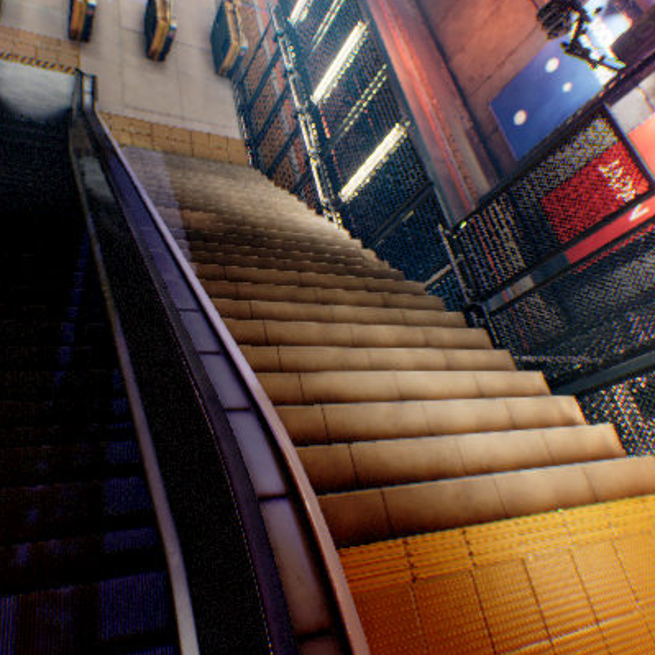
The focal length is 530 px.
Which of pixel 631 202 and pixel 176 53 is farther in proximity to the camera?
pixel 176 53

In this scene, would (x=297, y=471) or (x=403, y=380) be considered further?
(x=403, y=380)

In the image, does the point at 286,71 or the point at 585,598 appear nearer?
the point at 585,598

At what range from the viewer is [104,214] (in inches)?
235

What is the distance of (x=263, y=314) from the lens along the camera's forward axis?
5.55 metres

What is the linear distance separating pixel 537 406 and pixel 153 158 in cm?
892

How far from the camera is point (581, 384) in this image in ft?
44.3

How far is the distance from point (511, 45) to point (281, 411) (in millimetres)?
18848

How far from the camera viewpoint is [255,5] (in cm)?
1663

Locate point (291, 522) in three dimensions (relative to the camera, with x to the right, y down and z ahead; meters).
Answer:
(-0.18, 0.86, 2.43)

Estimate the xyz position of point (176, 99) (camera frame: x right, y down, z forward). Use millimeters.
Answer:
(-3993, -6001, 12893)

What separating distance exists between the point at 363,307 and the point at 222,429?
155 inches

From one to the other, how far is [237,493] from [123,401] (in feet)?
7.82

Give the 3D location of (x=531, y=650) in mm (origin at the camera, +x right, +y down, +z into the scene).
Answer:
(1235, 2010, 3725)

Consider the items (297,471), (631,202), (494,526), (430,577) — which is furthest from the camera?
(631,202)

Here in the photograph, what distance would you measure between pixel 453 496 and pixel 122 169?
5.51m

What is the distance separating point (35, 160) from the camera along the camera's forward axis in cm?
962

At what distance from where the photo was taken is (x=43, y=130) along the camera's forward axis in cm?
1045

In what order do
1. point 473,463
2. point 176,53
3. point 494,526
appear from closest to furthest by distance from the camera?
point 494,526
point 473,463
point 176,53

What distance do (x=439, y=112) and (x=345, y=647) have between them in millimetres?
19767

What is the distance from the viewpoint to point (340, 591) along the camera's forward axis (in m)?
2.29

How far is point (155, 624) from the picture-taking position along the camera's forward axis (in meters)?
2.84

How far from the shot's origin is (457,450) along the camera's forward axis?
176 inches
